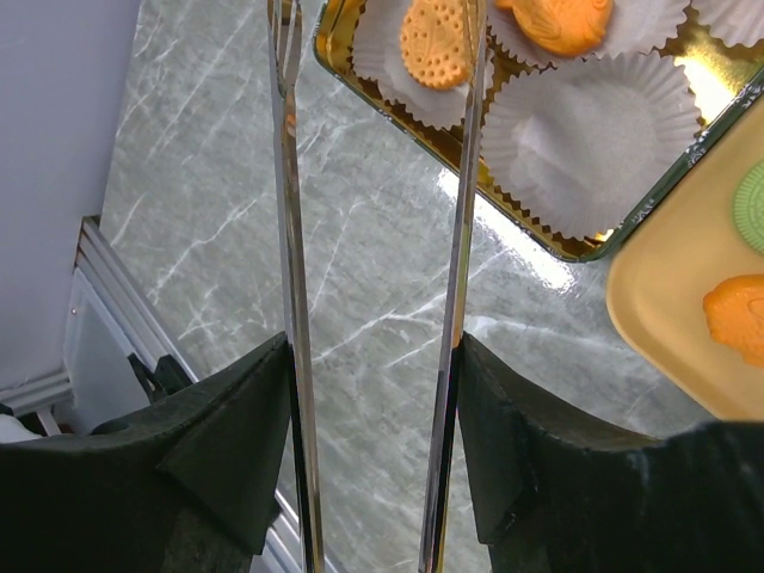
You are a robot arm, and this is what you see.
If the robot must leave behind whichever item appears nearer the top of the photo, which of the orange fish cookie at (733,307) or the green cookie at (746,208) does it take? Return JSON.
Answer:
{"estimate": "the orange fish cookie"}
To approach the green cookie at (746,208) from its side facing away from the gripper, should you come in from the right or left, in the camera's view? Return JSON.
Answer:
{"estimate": "right"}
